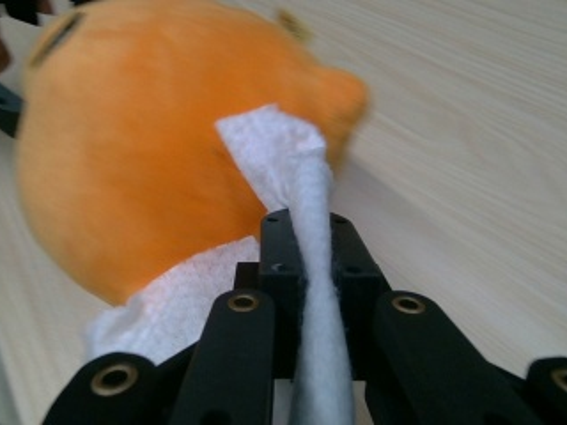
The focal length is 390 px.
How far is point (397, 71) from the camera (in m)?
0.246
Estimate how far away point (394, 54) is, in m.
0.258
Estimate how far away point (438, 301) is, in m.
0.154
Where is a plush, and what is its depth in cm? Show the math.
Pixel: (147, 66)
Opposite edges: (22, 195), (306, 49)
Apparent span = √((306 − 22)² + (195 − 49)²) = 319 px
Actual span ≈ 11.0 cm
Depth = focal length × actual span ÷ apparent span = 390 × 11.0 ÷ 319 = 13.4 cm
